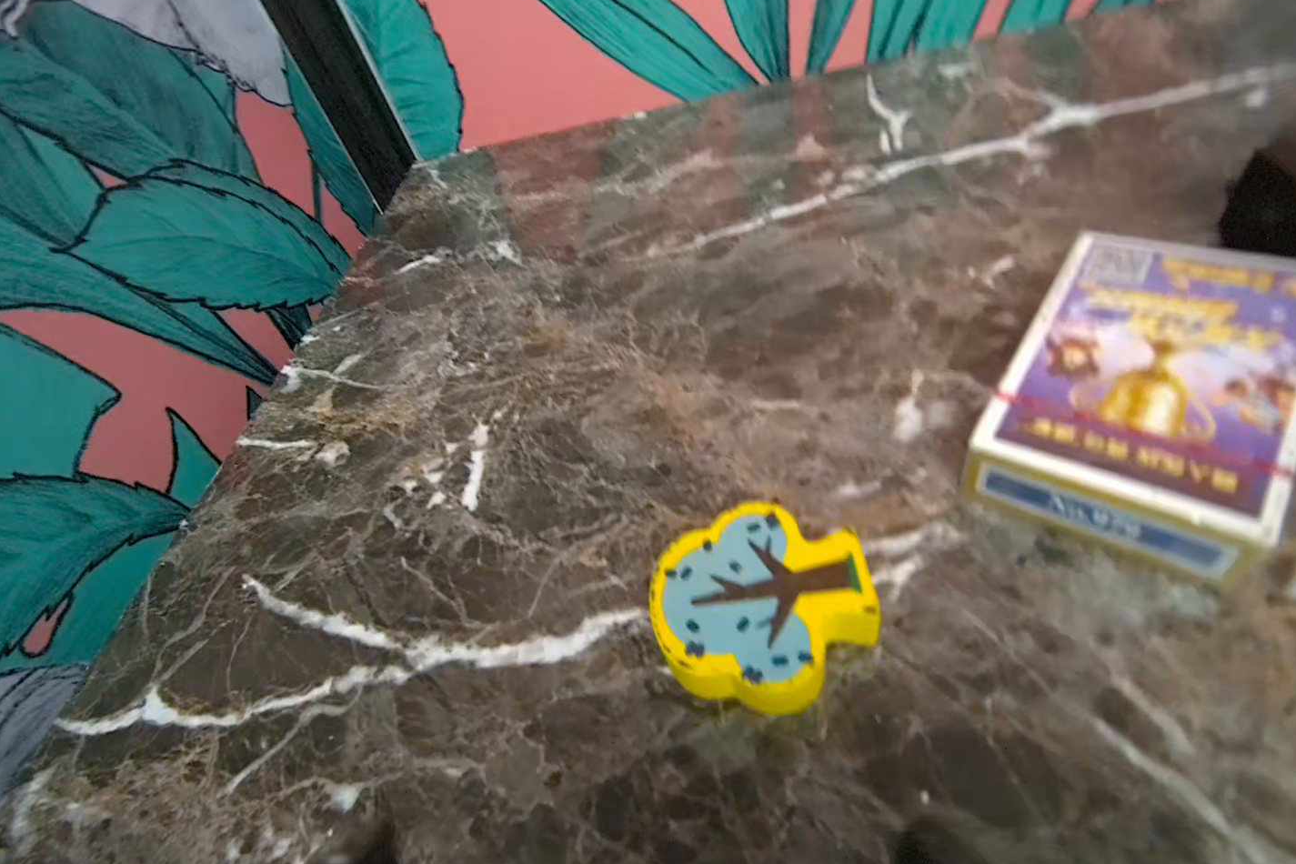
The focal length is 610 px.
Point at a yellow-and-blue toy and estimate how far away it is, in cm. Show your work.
Pixel: (758, 594)
Edges: (668, 659), (865, 560)
Apparent span = sqrt((865 - 668)^2 + (659 - 560)^2) = 220 px
Real span ≈ 5.3 cm
Distance from the camera = focal length * real span / apparent span = 610 * 5.3 / 220 = 14.7 cm
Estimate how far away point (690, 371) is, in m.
0.23
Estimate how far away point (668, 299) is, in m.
0.25
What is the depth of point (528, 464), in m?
0.22
